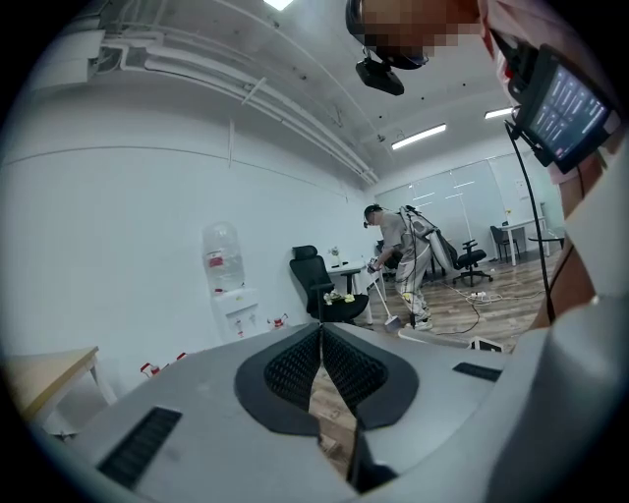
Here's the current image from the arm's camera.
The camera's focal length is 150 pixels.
Operator: Seen from the camera, which is farther off, the broom at pixel (393, 322) or the spot at pixel (370, 175)?
Robot: the spot at pixel (370, 175)
Operator: Is the spot at pixel (358, 323) in front of the spot at pixel (255, 320), as seen from the camera?
Robot: no
Operator: Are the camera and the spot at pixel (228, 204) separated by more than 2 metres?
Robot: no
